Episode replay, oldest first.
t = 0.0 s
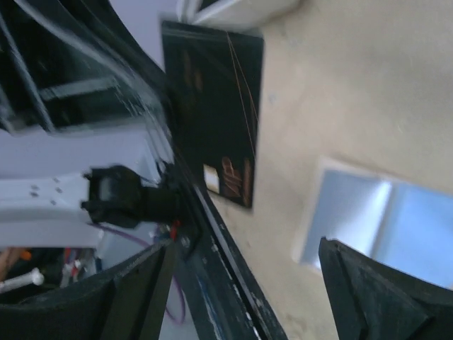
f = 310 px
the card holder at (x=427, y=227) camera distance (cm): 21.8
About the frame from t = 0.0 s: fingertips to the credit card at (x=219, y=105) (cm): 6.2
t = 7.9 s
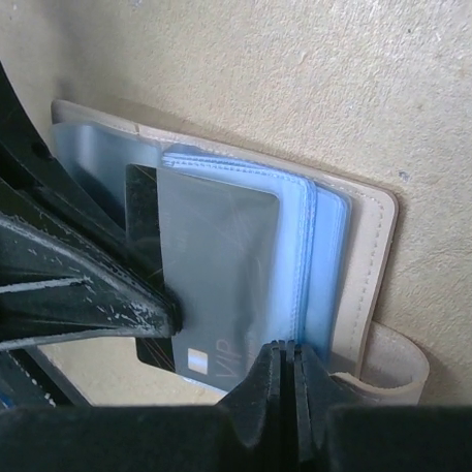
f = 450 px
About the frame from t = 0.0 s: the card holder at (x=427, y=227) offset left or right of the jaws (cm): 12.8 to the right
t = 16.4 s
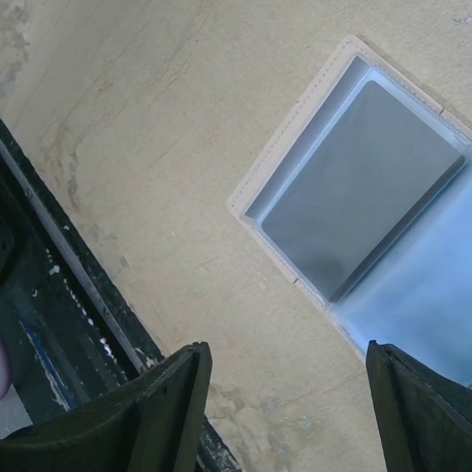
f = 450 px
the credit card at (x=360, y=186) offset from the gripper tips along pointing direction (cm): 7.2
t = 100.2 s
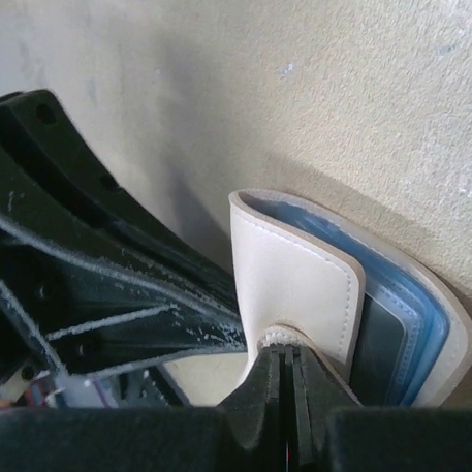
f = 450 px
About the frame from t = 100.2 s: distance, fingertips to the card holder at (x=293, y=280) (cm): 2.3
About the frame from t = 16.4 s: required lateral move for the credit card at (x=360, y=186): right
